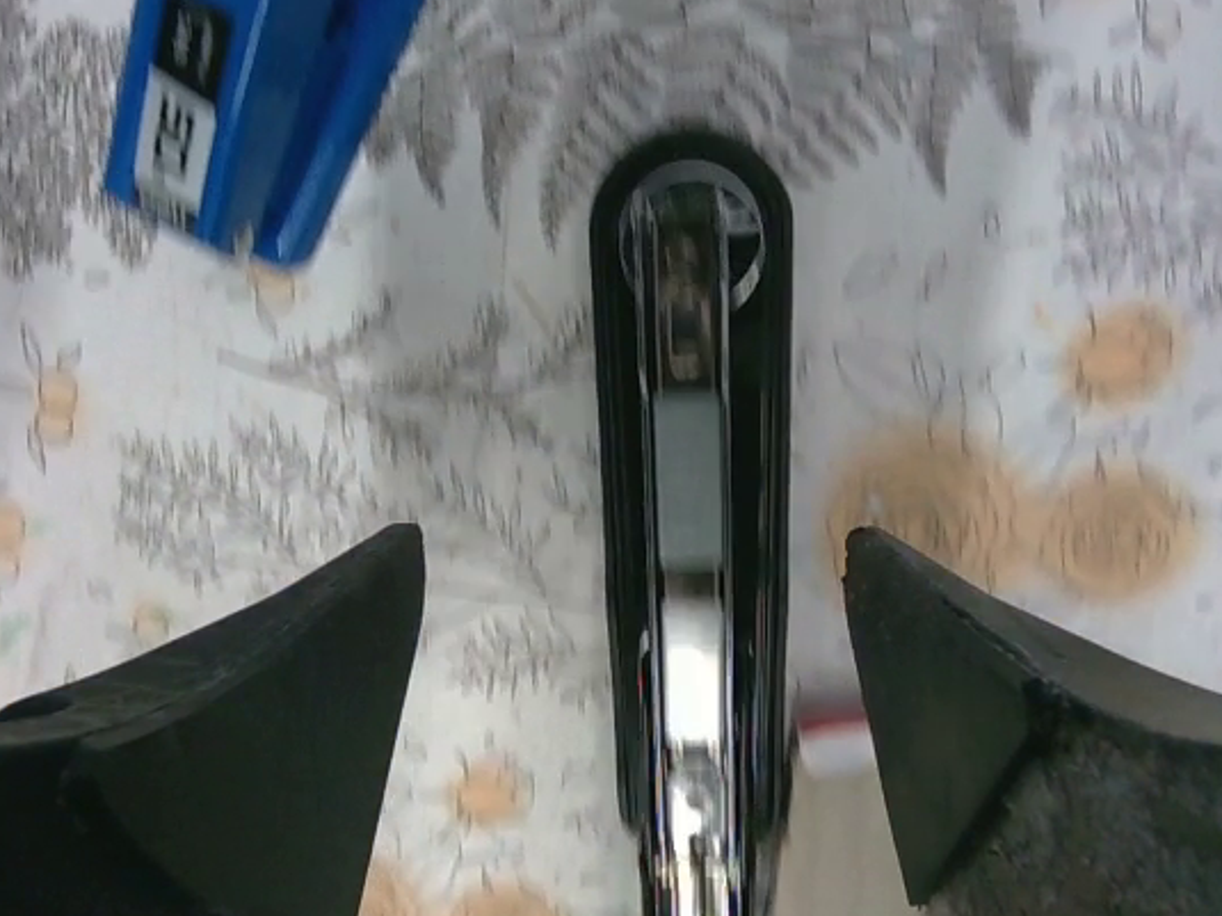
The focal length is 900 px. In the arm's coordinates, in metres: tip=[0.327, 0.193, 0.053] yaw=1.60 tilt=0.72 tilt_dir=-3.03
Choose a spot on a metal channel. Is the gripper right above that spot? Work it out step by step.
Metal channel: pixel (693, 453)
Going straight down, the gripper lands at: (640, 524)
Offset right in the image ~ 0.009 m
Offset up in the image ~ 0.014 m
Image right, in the arm's axes = (cos(yaw), sin(yaw)) = (cos(1.60), sin(1.60)) = (-0.029, 1.000)
Image up, in the arm's axes = (-sin(yaw), cos(yaw)) = (-1.000, -0.029)
Move = offset right * image right + offset up * image up = 0.009 * (-0.029, 1.000) + 0.014 * (-1.000, -0.029) = (-0.014, 0.009) m
New position = tip + move = (0.327, 0.193) + (-0.014, 0.009) = (0.313, 0.202) m
Distance to move = sqrt((-0.014)**2 + 0.009**2) = 0.017 m
Lined up (within 0.02 m)? 0.017 < 0.02, so yes
